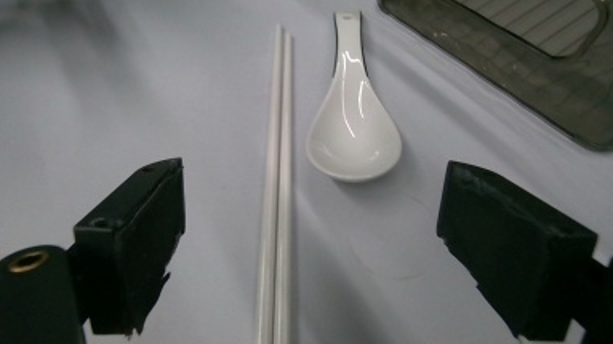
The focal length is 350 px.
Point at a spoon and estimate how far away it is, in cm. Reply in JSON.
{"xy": [352, 140], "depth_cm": 17.5}
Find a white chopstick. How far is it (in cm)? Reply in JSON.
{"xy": [277, 282], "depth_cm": 14.8}
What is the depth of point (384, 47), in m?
0.207
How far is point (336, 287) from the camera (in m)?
0.143
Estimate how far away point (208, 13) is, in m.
0.251
